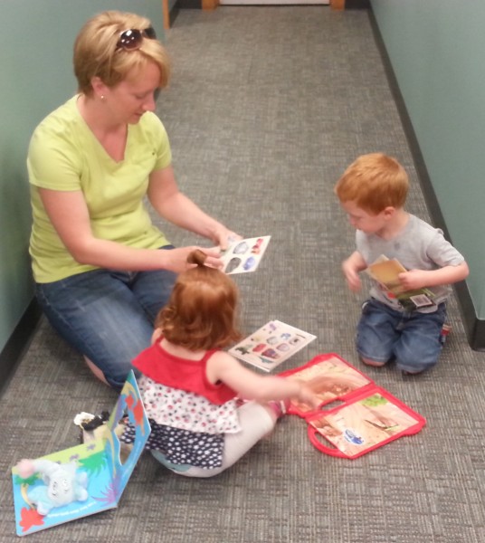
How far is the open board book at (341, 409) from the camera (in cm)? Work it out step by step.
Edges: (279, 374), (425, 424)
True size ≈ 40.9 cm
Apparent size = √((425 - 279)² + (424 - 374)²) = 154 px
Focal length ≈ 700 px
Depth = focal length · true size / apparent size = 700 · 40.9 / 154 = 185.9 cm
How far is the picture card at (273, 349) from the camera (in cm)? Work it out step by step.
Edges: (229, 352), (315, 336)
True size ≈ 26.3 cm
Apparent size = √((315 - 229)² + (352 - 336)²) = 87 px
Depth = focal length · true size / apparent size = 700 · 26.3 / 87 = 211.6 cm
